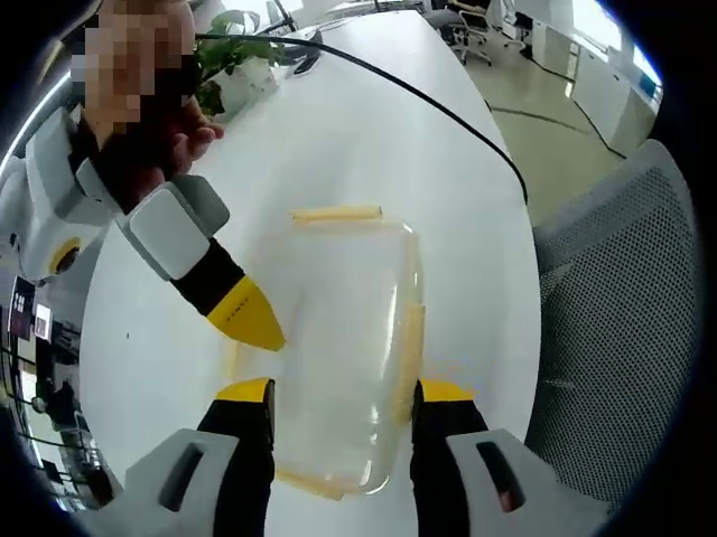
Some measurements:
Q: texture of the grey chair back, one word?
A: Mesh
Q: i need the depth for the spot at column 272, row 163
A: 31.3 cm
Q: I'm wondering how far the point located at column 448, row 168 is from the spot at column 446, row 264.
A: 11.6 cm
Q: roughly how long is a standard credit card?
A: About 8.6 cm
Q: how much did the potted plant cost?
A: The photo can't tell us what the plant cost.
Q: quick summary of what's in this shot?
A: A fisheye view of a white table in an office, with a clear plastic tray or lid taped down, yellow-tipped grippers around it, a potted plant at the back and a chair on the right.
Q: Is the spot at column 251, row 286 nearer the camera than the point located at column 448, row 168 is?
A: yes
